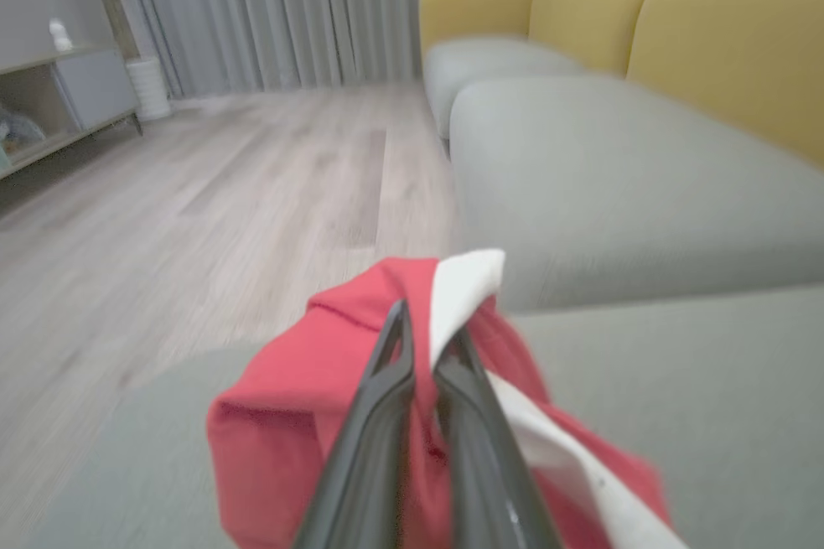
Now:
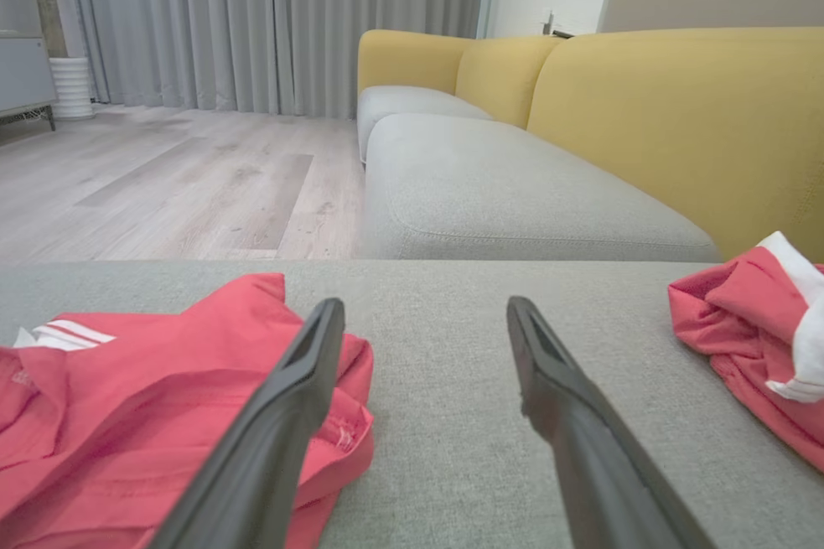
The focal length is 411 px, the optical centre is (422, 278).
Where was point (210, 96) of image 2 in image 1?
[274, 76]
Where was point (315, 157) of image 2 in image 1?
[388, 131]
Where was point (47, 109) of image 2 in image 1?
[132, 115]
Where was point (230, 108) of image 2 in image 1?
[294, 85]
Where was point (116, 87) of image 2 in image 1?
[186, 79]
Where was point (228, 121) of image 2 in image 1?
[296, 100]
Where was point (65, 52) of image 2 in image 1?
[137, 53]
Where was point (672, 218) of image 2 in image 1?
out of view
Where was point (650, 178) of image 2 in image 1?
[807, 140]
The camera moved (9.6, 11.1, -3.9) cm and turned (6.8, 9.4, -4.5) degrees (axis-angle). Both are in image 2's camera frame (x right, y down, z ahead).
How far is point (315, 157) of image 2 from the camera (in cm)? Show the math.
Match in image 1: (388, 131)
Lens distortion: small
Corrected for the turn = (388, 131) rotated by (-6.8, -9.4, 4.5) degrees = (331, 176)
Disparity in y = 176 - 157 = 19 px
Pixels from centre = 176 - 278 = -102 px
Depth = (focal length * move down - pixels from centre * move ahead) / disparity = (411 * 11.1 - (-102) * (-3.9)) / 19 = (4562.1 - 397.8) / 19 = 4164.3 / 19 = 219.2 cm
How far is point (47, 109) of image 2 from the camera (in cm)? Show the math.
Match in image 1: (132, 115)
Lens distortion: too large to triangulate
Depth ~ 217.7 cm
